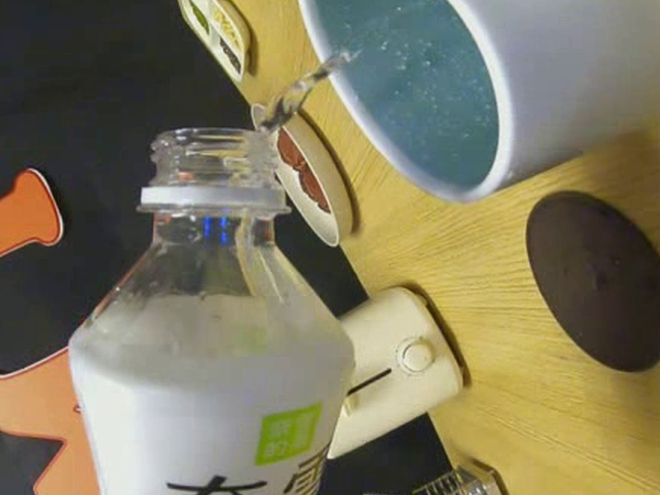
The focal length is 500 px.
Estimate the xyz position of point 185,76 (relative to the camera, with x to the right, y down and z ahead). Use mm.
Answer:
(-222, -333, 762)

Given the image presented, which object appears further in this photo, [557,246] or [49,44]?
[49,44]

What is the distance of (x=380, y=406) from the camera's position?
0.393 meters

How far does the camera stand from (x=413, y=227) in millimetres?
406

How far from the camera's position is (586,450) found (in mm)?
275

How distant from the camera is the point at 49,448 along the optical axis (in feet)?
2.116

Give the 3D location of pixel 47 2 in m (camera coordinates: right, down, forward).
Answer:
(-0.507, -0.587, 0.759)

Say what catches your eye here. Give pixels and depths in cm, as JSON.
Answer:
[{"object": "white handled mug", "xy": [515, 43], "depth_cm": 7.5}, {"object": "uncapped juice bottle", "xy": [210, 450], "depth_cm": 7.8}, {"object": "round dark coaster", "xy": [600, 281], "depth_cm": 21.2}]

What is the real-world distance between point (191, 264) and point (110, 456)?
1.83 inches

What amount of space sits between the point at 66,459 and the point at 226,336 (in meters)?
0.778

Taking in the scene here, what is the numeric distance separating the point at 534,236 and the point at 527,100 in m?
0.187

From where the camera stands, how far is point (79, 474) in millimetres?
642

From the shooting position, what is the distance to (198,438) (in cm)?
7.7

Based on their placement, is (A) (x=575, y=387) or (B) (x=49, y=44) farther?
(B) (x=49, y=44)

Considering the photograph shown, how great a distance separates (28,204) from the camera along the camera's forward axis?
2.327 ft

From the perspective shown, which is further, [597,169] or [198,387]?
[597,169]

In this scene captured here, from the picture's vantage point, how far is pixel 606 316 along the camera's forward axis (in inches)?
8.47

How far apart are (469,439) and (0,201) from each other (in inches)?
32.19
